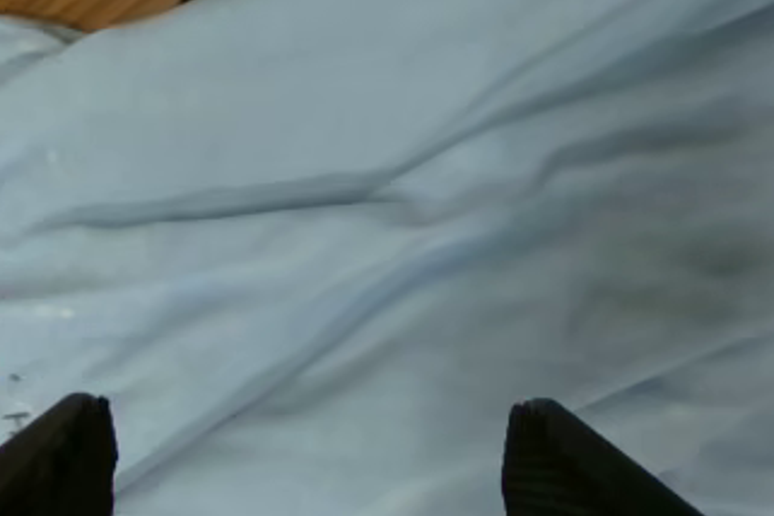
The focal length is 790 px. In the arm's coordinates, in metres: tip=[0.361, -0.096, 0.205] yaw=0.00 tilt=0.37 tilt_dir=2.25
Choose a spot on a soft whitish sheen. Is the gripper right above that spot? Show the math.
Soft whitish sheen: at (579, 165)
Where the gripper would land: (442, 166)
Offset right in the image ≈ 0.050 m
Offset up in the image ≈ 0.003 m
Image right, in the arm's axes = (cos(yaw), sin(yaw)) = (cos(0.00), sin(0.00)) = (1.000, 0.000)
Image up, in the arm's axes = (-sin(yaw), cos(yaw)) = (0.000, 1.000)
Move = offset right × image right + offset up × image up = 0.050 × (1.000, 0.000) + 0.003 × (0.000, 1.000) = (0.050, 0.003) m
New position = tip + move = (0.361, -0.096) + (0.050, 0.003) = (0.411, -0.093) m
Length of the move = √(0.050² + 0.003²) = 0.050 m
Lined up (within 0.02 m)? 0.050 ≥ 0.02, so no
